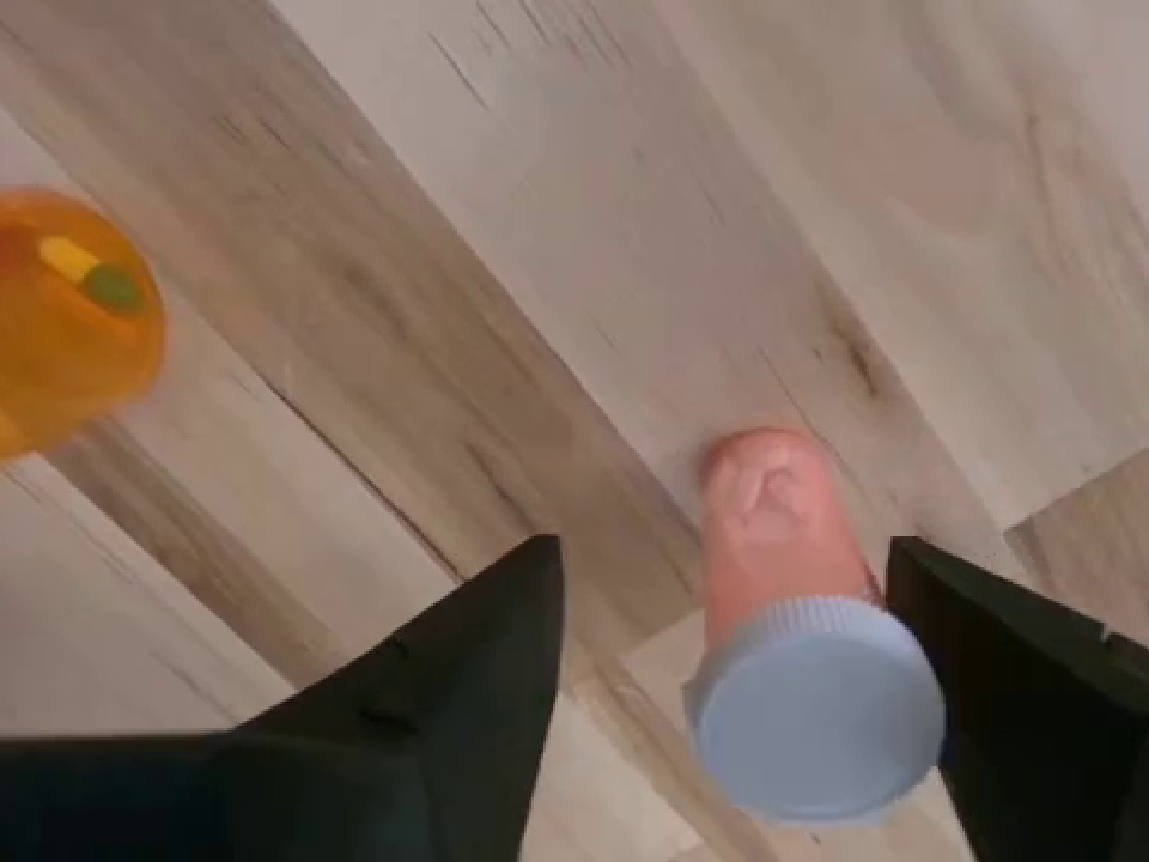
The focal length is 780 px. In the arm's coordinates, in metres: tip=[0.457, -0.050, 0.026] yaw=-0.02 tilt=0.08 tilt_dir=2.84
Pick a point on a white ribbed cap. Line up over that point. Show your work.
White ribbed cap: at (817, 709)
Spot straight below the gripper: (735, 566)
Offset right in the image ≈ 0.008 m
Offset up in the image ≈ 0.001 m
Image right, in the arm's axes = (cos(yaw), sin(yaw)) = (cos(-0.02), sin(-0.02)) = (1.000, -0.020)
Image up, in the arm's axes = (-sin(yaw), cos(yaw)) = (0.020, 1.000)
Move = offset right · image right + offset up · image up = 0.008 · (1.000, -0.020) + 0.001 · (0.020, 1.000) = (0.008, 0.001) m
Goal = tip + move = (0.457, -0.050) + (0.008, 0.001) = (0.465, -0.049) m
Distance to move = √(0.008² + 0.001²) = 0.008 m
Lined up already (within 0.02 m)? 0.008 < 0.02, so yes
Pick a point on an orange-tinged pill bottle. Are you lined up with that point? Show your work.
Orange-tinged pill bottle: at (22, 312)
Spot straight below the gripper: (735, 566)
Offset right in the image ≈ -0.105 m
Offset up in the image ≈ 0.034 m
Image right, in the arm's axes = (cos(yaw), sin(yaw)) = (cos(-0.02), sin(-0.02)) = (1.000, -0.020)
Image up, in the arm's axes = (-sin(yaw), cos(yaw)) = (0.020, 1.000)
Move = offset right · image right + offset up · image up = -0.105 · (1.000, -0.020) + 0.034 · (0.020, 1.000) = (-0.104, 0.036) m
Goal = tip + move = (0.457, -0.050) + (-0.104, 0.036) = (0.353, -0.014) m
Distance to move = √((-0.104)² + 0.036²) = 0.110 m
Lined up (within 0.02 m)? 0.110 ≥ 0.02, so no
